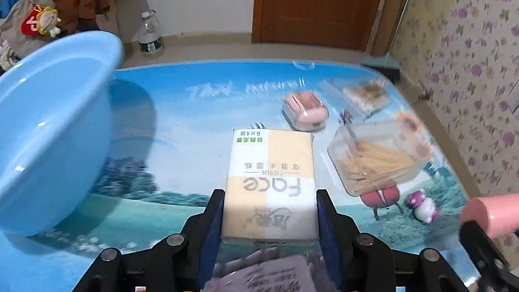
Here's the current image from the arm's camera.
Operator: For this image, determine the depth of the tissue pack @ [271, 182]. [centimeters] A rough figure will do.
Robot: Estimated at 11 cm.
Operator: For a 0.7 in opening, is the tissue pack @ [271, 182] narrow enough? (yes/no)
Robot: no
